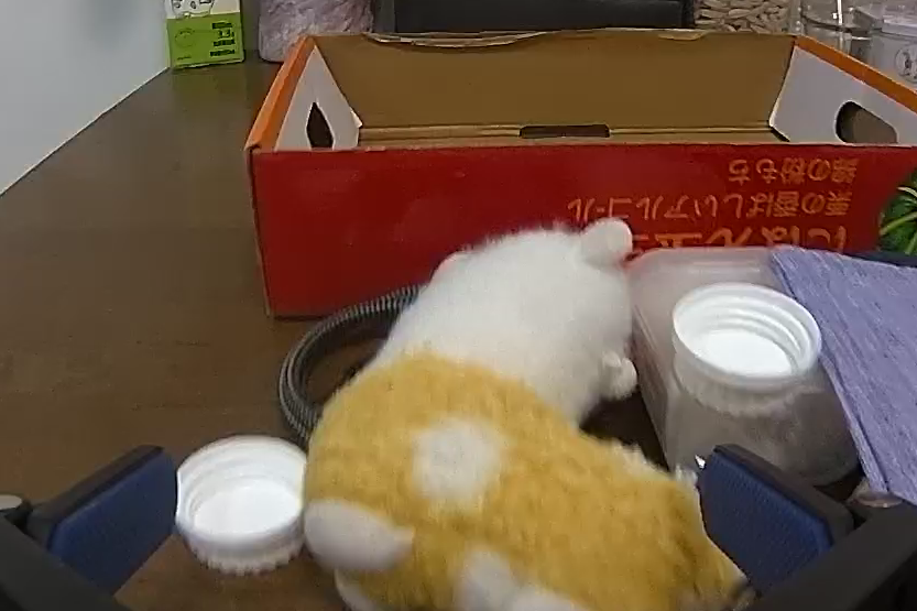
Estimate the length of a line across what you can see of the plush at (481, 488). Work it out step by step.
Real size ≈ 7.4 cm
Edge pixels: (306, 548), (619, 442)
Size in the image = √((619 − 306)² + (548 − 442)²) = 330 px
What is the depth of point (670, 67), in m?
0.52
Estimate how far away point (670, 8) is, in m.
0.69
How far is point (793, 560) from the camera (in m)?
0.10
